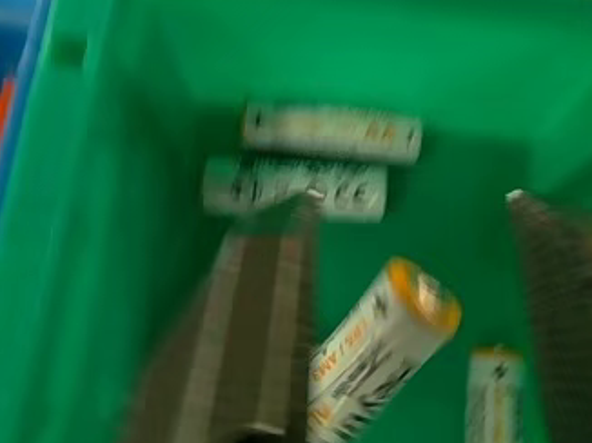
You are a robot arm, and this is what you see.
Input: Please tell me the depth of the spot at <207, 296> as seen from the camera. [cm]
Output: About 7.0 centimetres.
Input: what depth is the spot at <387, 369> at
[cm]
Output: About 16.3 centimetres.
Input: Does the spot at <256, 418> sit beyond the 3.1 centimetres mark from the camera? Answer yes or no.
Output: Yes.
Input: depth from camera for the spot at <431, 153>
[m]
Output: About 0.202 metres.
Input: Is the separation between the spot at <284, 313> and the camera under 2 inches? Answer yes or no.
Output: No.
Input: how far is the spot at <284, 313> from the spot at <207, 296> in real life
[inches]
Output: About 0.3 inches.
